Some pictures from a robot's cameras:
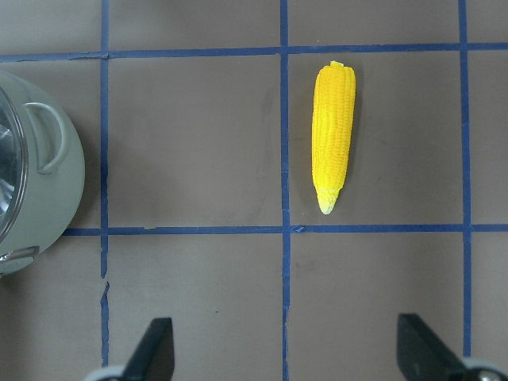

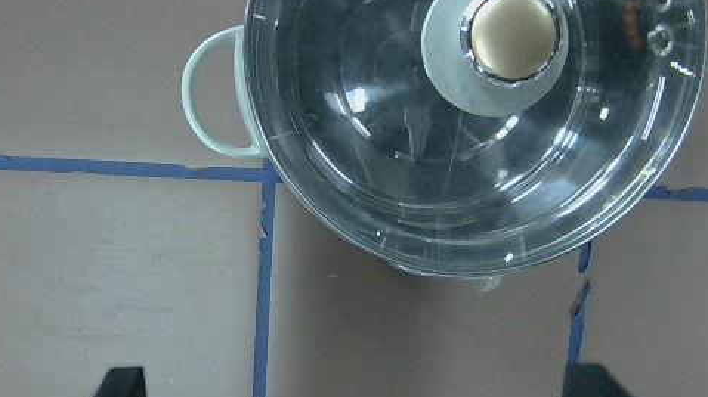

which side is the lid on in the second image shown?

right

